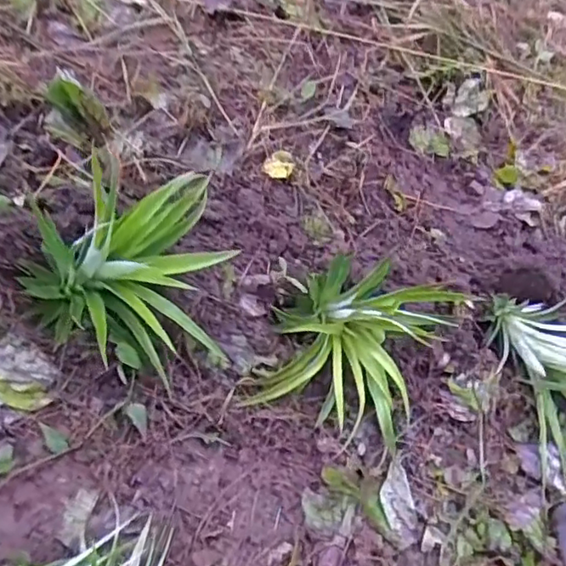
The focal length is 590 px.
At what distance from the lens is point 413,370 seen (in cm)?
115.7

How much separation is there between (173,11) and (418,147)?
0.66 m

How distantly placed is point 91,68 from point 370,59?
2.251 ft

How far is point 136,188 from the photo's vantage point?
1.11 m

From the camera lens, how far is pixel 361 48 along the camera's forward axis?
148.6 centimetres

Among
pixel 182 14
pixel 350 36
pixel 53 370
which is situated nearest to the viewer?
pixel 53 370

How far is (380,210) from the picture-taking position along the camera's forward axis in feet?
4.34

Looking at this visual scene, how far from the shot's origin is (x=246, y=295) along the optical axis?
1.09 m

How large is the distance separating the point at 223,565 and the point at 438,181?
3.360 ft

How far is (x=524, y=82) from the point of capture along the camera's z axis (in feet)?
5.60

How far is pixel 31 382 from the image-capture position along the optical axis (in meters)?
0.91

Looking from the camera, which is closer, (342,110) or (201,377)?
(201,377)

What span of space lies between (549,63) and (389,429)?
1368 millimetres

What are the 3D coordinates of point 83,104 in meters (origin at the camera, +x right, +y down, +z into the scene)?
(-0.371, -0.331, 1.098)

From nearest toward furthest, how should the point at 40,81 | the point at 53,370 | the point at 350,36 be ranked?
the point at 53,370 < the point at 40,81 < the point at 350,36

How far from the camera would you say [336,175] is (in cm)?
130.2

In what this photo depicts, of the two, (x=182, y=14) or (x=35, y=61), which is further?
(x=182, y=14)

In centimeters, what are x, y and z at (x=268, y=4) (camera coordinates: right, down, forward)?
(-3.3, -65.8, 140.6)

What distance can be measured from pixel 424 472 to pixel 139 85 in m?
0.94

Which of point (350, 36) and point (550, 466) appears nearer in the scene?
point (550, 466)

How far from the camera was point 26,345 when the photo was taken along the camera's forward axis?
0.93 metres

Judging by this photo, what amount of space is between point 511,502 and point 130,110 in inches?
42.04

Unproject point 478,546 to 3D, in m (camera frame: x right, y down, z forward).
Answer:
(0.342, 0.462, 1.037)
